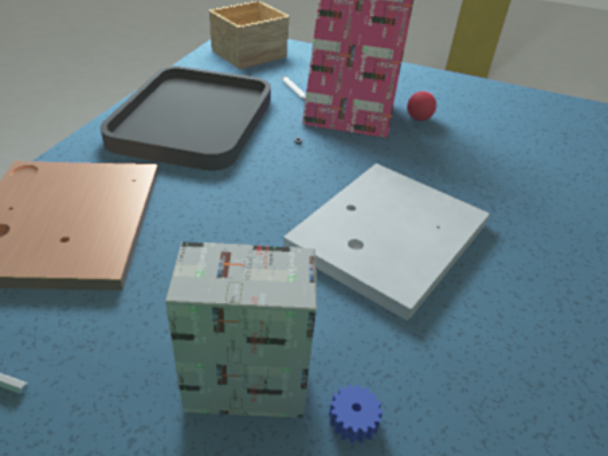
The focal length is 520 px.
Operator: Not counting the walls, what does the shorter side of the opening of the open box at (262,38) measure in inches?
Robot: 3.4 in
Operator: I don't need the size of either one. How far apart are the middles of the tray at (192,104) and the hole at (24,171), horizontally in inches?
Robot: 9.3 in
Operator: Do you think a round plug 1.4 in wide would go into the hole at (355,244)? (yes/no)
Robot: no
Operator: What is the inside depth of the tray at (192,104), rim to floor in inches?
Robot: 0.7 in
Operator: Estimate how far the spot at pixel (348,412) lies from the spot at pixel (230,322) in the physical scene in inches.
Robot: 5.0 in
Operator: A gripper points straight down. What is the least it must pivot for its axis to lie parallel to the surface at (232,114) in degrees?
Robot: 90 deg
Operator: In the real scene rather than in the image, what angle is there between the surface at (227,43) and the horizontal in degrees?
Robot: 90 deg
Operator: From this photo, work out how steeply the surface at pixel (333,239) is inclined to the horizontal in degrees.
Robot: 0 deg
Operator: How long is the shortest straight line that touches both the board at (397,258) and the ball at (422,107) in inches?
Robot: 5.9 in
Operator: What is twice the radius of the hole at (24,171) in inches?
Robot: 1.1 in
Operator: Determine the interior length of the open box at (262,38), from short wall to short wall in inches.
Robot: 3.9 in
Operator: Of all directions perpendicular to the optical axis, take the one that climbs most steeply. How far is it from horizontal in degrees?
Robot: 50 deg
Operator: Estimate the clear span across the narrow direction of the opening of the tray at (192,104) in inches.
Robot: 6.5 in
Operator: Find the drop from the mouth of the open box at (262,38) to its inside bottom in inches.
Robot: 2.7 in
